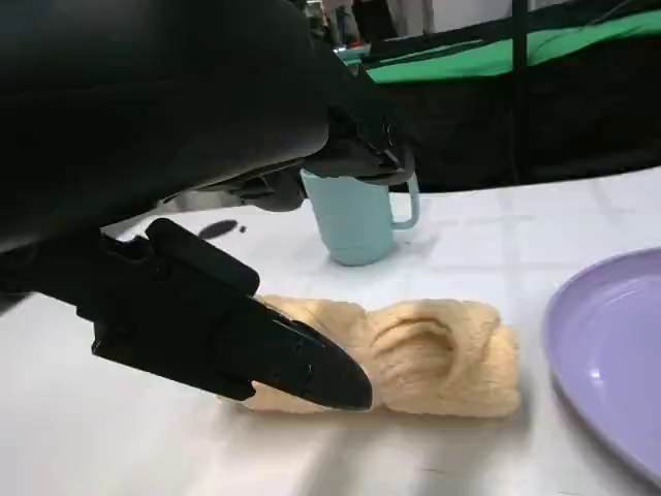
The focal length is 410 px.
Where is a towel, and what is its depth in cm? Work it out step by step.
Pixel: (413, 357)
Edges: (388, 408), (391, 305)
Span in pixels = √((391 − 388)² + (408 − 305)²) = 103 px
Physical span ≈ 5.6 cm
Distance from the camera = focal length × physical span / span in pixels = 410 × 5.6 / 103 = 22.3 cm
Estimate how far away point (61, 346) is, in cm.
40.9
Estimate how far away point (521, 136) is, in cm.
87.6
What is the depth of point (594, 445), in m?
0.194
